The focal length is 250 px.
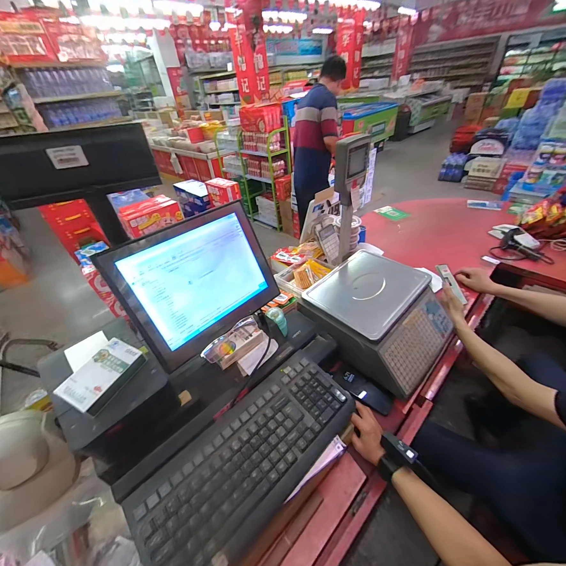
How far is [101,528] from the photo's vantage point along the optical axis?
0.487 metres

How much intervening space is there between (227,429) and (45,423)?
0.902 feet

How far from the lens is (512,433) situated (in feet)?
3.860

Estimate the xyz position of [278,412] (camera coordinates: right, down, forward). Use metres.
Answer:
(-0.009, 0.245, 0.467)

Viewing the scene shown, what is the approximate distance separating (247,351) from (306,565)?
40.7cm

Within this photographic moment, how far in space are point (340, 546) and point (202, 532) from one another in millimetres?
313

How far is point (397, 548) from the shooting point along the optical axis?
3.172 ft

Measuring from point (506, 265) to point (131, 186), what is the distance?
4.542 ft

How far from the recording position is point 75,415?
1.080 feet

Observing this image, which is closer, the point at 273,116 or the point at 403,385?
the point at 403,385

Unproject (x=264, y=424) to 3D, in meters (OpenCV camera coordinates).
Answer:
(-0.033, 0.259, 0.450)

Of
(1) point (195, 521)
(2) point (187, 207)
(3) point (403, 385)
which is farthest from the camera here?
(2) point (187, 207)

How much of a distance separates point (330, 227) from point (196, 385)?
768mm

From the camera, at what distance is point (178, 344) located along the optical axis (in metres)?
0.468

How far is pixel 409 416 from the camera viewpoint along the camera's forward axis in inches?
27.08

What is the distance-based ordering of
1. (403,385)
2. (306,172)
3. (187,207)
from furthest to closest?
(187,207) > (306,172) > (403,385)

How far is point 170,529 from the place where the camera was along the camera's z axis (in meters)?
0.351

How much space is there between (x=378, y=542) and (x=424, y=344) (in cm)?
92.7

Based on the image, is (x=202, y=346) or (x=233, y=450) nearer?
(x=233, y=450)

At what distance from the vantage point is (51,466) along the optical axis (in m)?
0.374

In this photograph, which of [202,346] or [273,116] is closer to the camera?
[202,346]

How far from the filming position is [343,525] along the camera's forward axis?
0.515 metres

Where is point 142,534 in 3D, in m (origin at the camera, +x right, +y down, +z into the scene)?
(-0.198, 0.355, 0.347)
